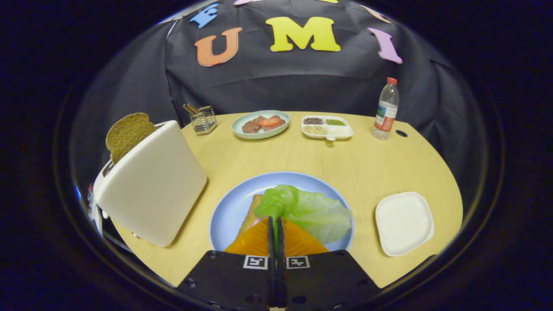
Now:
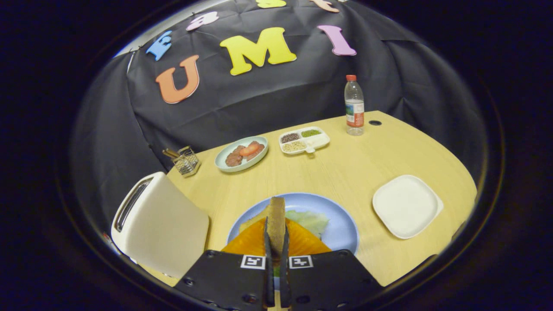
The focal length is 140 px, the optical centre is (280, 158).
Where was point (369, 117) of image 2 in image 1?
[397, 126]
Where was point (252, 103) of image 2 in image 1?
[286, 79]
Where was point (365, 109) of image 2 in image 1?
[396, 117]
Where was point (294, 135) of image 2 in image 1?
[318, 120]
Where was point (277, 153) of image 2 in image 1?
[296, 132]
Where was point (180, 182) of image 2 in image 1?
[191, 139]
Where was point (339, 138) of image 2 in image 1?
[362, 136]
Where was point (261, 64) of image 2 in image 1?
[303, 46]
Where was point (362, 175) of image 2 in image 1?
[373, 176]
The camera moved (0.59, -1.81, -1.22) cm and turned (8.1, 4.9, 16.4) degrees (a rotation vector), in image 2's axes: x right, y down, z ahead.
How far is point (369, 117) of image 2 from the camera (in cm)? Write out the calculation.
Match in image 1: (397, 126)
Lens distortion: too large to triangulate
Depth by eye: about 54.1 cm
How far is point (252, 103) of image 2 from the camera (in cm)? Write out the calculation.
Match in image 1: (286, 79)
Lens distortion: too large to triangulate
Depth by eye: about 63.6 cm
